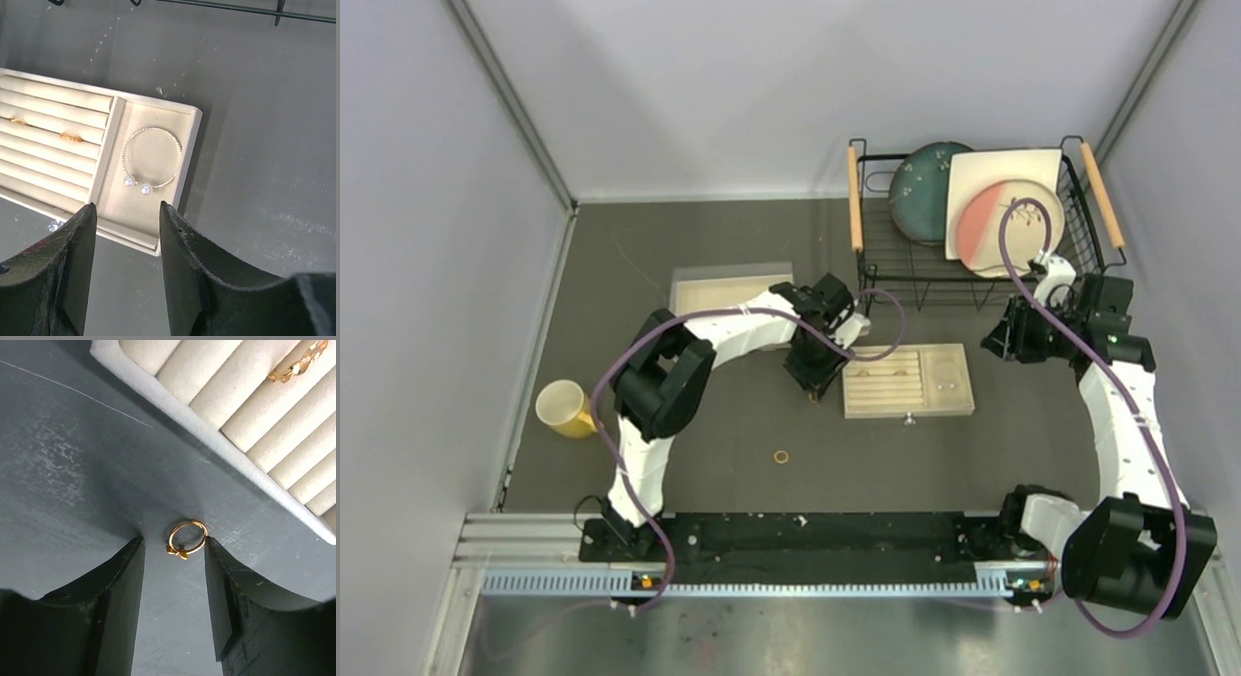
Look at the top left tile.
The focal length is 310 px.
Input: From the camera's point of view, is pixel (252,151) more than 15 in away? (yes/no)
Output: no
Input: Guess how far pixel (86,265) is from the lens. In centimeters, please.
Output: 11.1 cm
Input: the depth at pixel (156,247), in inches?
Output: 11.0 in
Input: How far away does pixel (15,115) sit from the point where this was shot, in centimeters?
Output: 32.1 cm
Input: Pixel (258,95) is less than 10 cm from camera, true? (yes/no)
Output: no
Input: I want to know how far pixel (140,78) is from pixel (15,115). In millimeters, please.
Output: 143 mm
